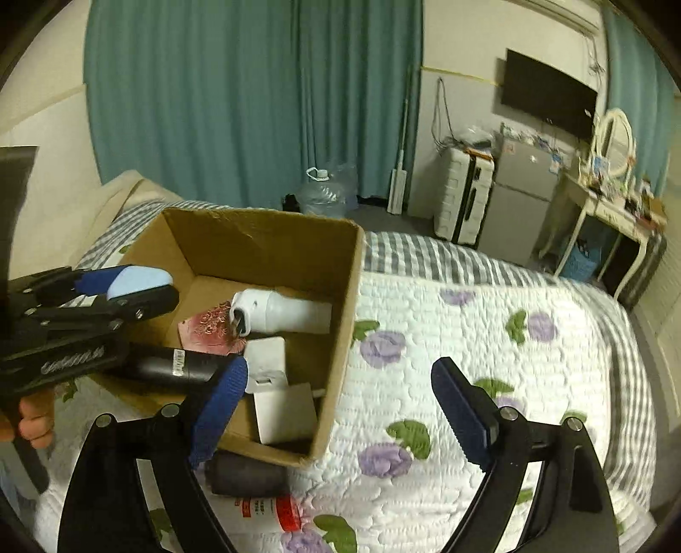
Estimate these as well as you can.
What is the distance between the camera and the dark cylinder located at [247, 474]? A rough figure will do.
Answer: 159 mm.
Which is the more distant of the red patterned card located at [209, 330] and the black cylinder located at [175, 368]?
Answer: The red patterned card.
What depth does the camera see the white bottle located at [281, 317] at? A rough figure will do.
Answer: 239 mm.
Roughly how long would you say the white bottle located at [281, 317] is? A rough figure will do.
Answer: 98 mm.
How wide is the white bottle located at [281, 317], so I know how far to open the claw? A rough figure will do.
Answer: 38 mm.
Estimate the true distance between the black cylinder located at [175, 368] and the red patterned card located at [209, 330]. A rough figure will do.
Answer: 71 mm.
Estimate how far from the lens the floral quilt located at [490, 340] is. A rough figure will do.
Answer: 250 mm.
